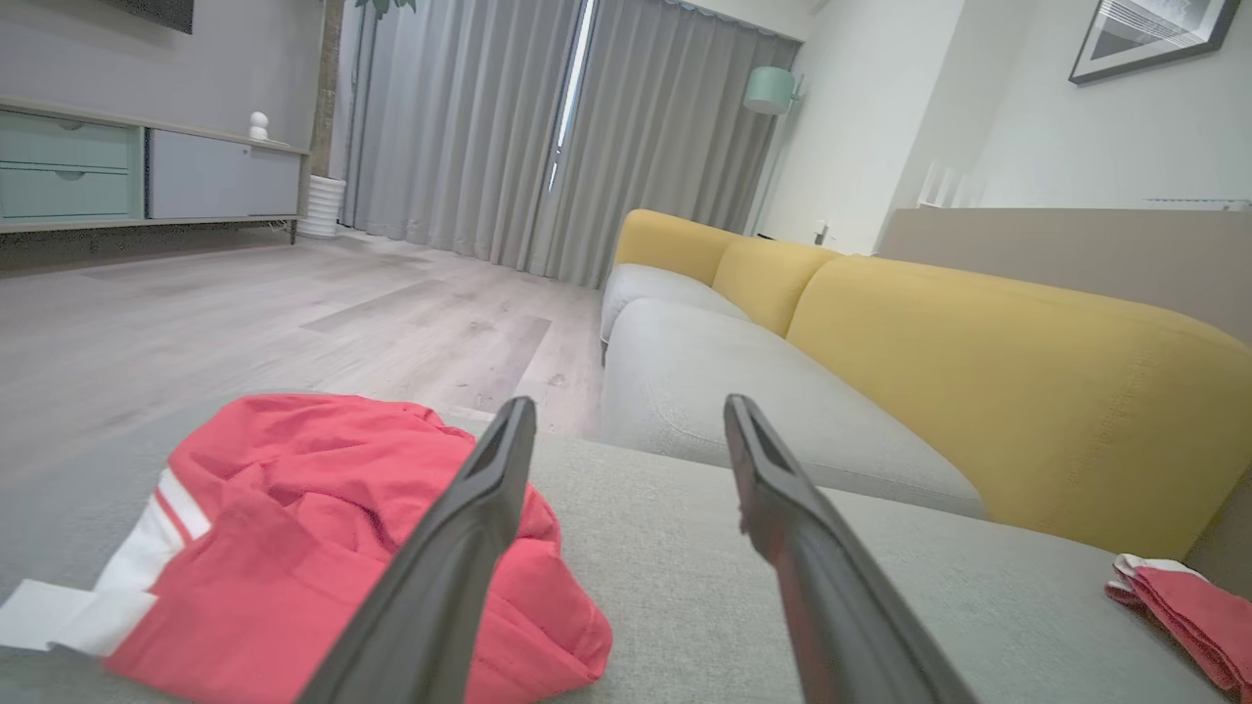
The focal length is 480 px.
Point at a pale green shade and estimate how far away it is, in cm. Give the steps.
Location: (771, 84)
Edges: (747, 85), (793, 96)
Size in the image = √((793 − 747)² + (96 − 85)²) = 47 px
Real size ≈ 28.6 cm
Distance = focal length × real size ÷ size in the image = 480 × 28.6 ÷ 47 = 292.1 cm
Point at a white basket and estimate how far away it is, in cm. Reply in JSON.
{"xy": [315, 226], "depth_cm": 276.7}
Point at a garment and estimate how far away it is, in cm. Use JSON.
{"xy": [310, 472], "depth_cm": 28.2}
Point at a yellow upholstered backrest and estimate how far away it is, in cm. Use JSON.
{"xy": [1076, 392], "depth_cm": 68.5}
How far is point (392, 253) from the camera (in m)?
2.98
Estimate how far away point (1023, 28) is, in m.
1.64
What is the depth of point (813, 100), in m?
2.83
